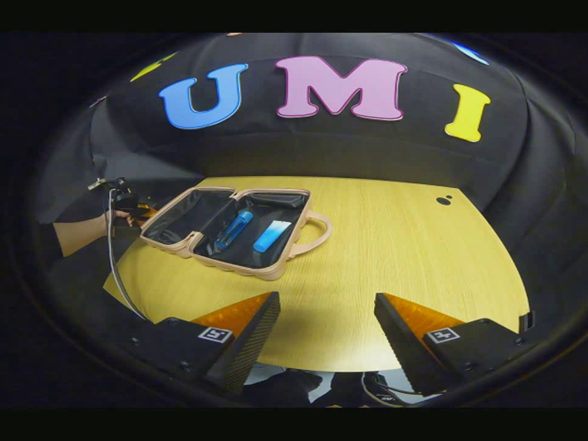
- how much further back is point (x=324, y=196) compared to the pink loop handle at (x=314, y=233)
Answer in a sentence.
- Measured from the camera, point (x=324, y=196) sits behind the pink loop handle at (x=314, y=233) by 13.2 centimeters.
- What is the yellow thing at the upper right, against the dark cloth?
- A letter I
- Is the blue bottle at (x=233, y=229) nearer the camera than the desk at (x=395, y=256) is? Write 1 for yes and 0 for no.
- 0
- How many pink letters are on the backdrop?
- One
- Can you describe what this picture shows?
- A fisheye view of a gripper's two jaws facing a wooden table with a small open case holding blue toiletries, with colorful letters on a black cloth behind it.
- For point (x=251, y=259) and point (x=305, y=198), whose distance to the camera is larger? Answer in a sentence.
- Of point (x=251, y=259) and point (x=305, y=198), the one sitting further away is point (x=305, y=198).
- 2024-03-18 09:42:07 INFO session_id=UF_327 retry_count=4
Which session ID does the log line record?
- The session ID in the log line is UF_327.
